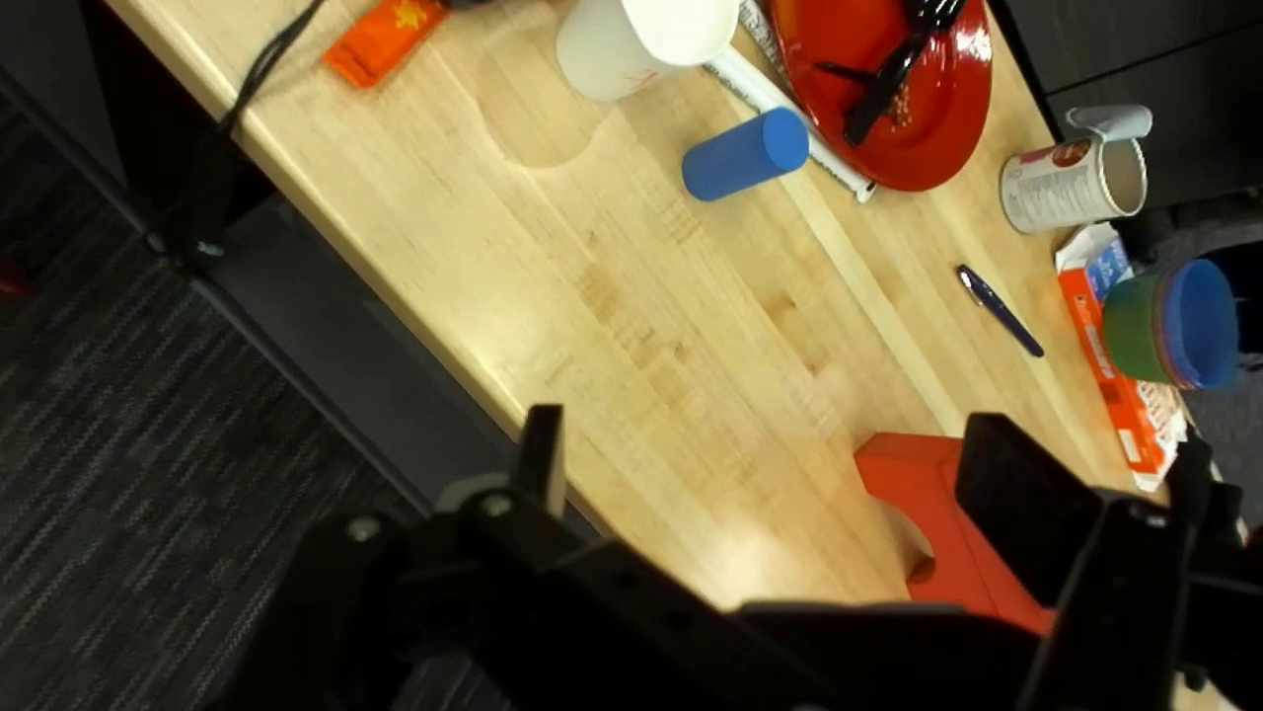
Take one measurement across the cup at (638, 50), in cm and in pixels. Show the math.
Actual span: about 9.9 cm
Edges: (557, 50), (722, 50)
Apparent span = 722 - 557 = 165 px
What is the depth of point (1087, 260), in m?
0.72
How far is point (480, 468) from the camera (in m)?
1.52
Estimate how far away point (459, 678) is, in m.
1.46
